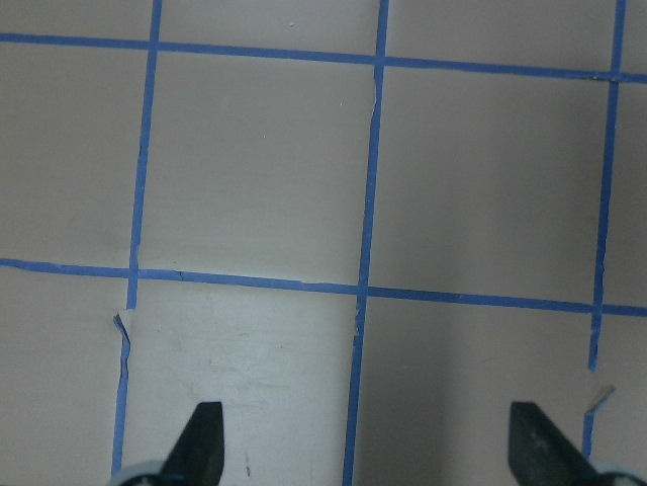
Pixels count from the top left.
The spot at (112, 380) appears at a camera distance of 49 centimetres.
The spot at (436, 55) is at a depth of 49 centimetres.
The distance from the camera to the spot at (442, 296) is 48 centimetres.
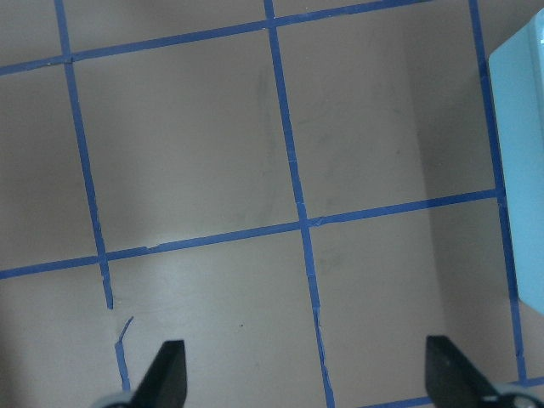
The spot at (330, 267) appears at a camera distance of 47 centimetres.
The spot at (109, 235) is at a depth of 47 centimetres.
The distance from the camera to the spot at (348, 77) is 46 centimetres.
